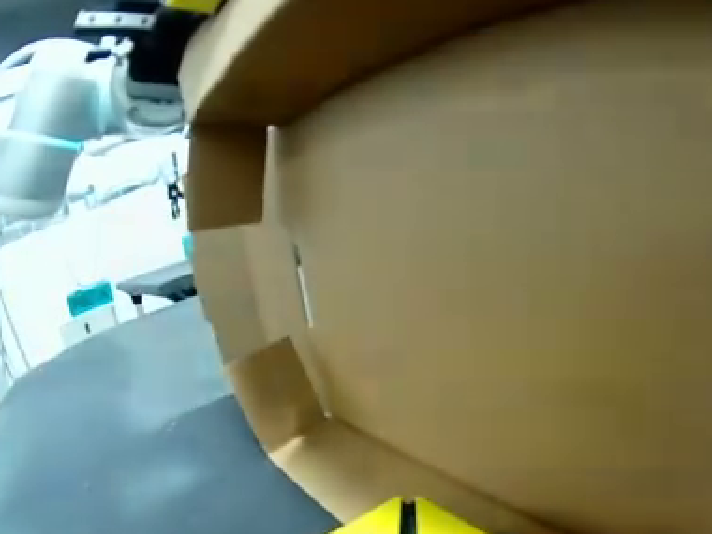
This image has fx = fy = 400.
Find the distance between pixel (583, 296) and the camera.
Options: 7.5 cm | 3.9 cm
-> 7.5 cm
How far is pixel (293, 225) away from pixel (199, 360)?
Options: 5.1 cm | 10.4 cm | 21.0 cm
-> 21.0 cm
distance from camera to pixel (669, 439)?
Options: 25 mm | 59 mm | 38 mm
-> 59 mm
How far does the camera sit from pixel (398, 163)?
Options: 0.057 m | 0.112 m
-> 0.112 m
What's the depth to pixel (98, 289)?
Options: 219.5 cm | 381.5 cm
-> 219.5 cm
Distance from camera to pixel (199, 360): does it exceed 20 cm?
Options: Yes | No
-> Yes
